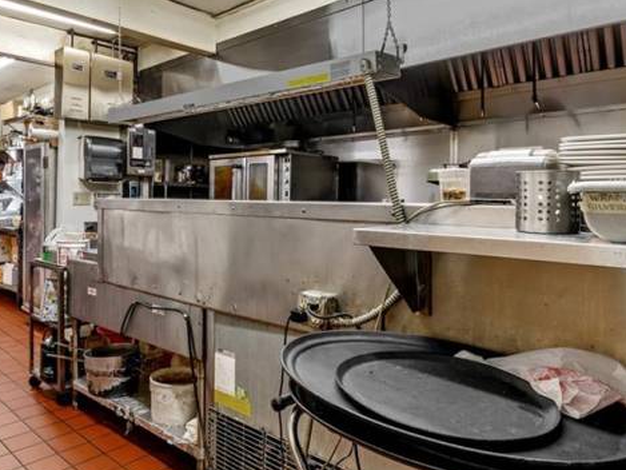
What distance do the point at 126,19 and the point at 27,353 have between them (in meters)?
2.95

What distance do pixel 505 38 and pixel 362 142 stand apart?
148cm

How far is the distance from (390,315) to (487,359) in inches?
14.5

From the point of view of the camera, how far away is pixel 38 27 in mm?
4701

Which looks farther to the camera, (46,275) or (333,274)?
(46,275)

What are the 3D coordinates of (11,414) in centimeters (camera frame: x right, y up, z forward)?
(-184, -109, 294)

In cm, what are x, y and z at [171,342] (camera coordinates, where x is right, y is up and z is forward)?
(-69, -52, 241)

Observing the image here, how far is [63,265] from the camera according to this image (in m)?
3.17

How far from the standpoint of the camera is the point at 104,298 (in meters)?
2.79

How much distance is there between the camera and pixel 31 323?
10.7 ft

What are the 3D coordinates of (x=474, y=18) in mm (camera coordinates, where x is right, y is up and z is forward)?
(900, 1233, 2892)

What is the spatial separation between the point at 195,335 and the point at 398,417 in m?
1.48

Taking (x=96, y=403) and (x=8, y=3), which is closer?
(x=96, y=403)

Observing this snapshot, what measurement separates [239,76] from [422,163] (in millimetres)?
1889

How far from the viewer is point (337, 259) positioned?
1846mm

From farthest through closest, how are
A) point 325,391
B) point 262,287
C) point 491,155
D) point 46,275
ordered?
point 46,275 → point 262,287 → point 491,155 → point 325,391

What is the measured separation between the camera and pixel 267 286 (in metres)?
2.03

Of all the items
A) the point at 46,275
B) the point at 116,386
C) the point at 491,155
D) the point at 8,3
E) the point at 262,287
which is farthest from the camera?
the point at 46,275

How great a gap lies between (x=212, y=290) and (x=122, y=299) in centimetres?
76

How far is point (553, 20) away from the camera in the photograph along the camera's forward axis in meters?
2.69

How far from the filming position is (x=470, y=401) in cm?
116

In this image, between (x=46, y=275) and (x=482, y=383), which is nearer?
(x=482, y=383)

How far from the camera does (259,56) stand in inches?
166
